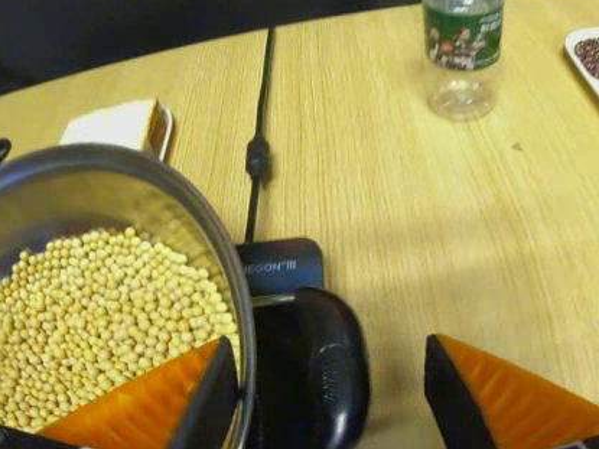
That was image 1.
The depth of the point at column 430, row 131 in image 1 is 12.8 in.
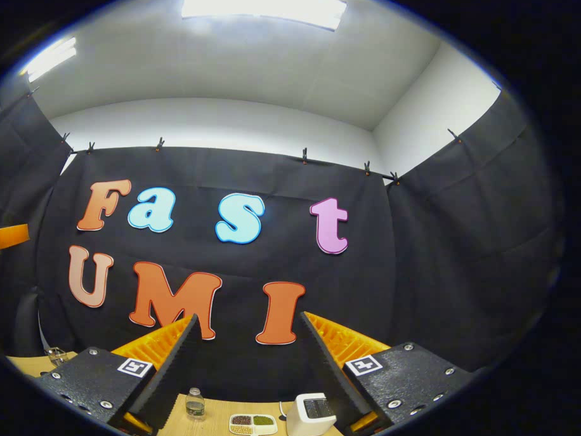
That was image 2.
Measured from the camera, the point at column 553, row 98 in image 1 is 12.4 in away.
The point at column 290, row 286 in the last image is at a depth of 24.5 in.
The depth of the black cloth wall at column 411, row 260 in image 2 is 27.4 in.
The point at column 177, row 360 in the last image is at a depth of 2.8 in.
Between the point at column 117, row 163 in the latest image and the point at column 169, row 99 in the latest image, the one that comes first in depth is the point at column 117, row 163 in the latest image.
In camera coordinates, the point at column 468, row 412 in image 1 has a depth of 4.2 in.
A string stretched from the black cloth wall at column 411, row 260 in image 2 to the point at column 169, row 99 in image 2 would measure 98.1 in.
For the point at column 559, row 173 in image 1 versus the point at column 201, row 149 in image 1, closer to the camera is the point at column 559, row 173 in image 1.
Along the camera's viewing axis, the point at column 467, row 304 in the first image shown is 9.8 in out.
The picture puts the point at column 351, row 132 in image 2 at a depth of 77.7 in.
